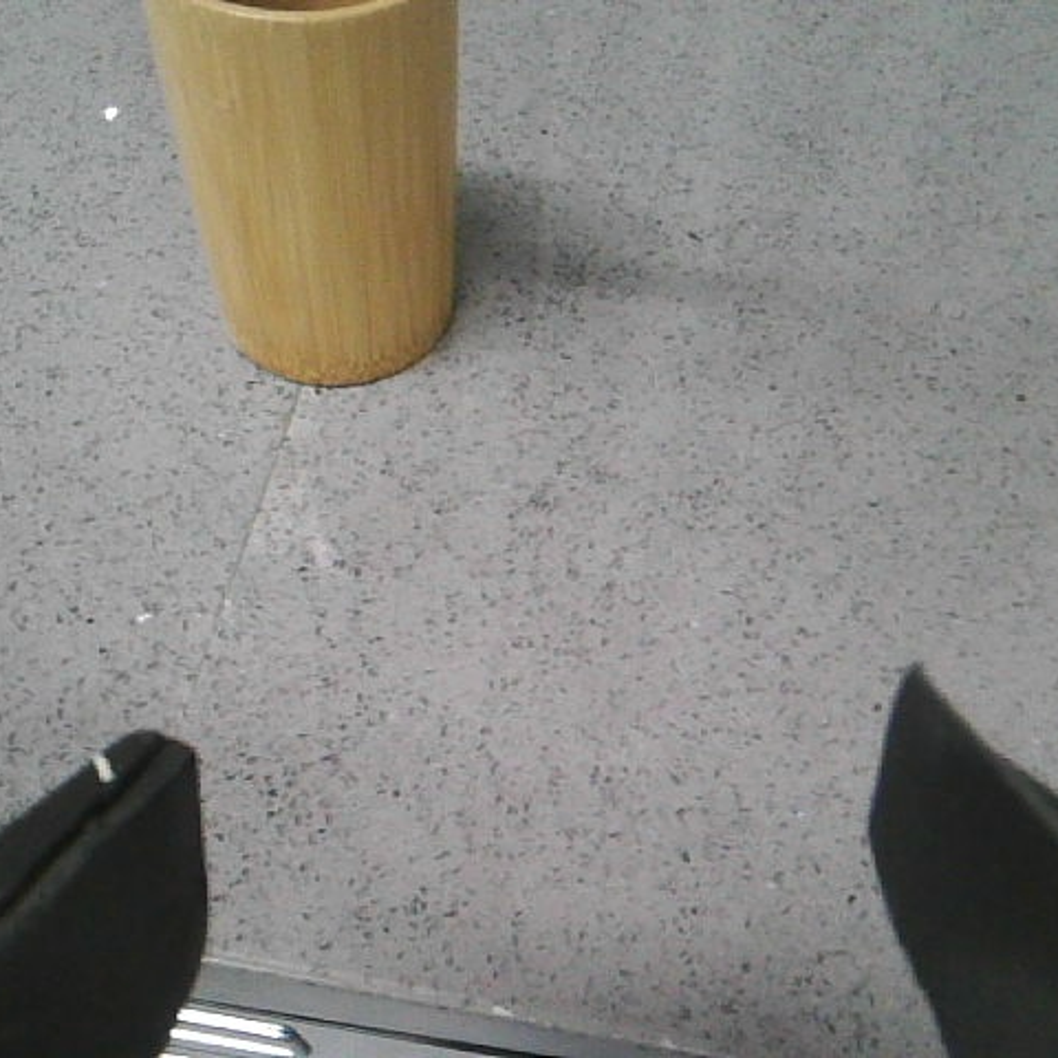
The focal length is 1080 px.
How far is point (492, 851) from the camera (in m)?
0.276
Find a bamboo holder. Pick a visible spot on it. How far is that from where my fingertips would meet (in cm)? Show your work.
Where the fingertips would meet: at (539, 801), depth ≈ 11.7 cm
Bamboo holder: at (309, 104), depth ≈ 26.7 cm
Forward = object depth - fingertip depth = 26.7 - 11.7 = 15.0 cm
Right of the fingertips ≈ -5.2 cm
Down from the fingertips ≈ -13.0 cm
Straight-line distance = sqrt(forward^2 + right^2 + down^2) = sqrt(15.0^2 + (-5.2)^2 + (-13.0)^2) = 20.5 cm
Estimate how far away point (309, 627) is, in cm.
30.9
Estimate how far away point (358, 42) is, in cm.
25.7
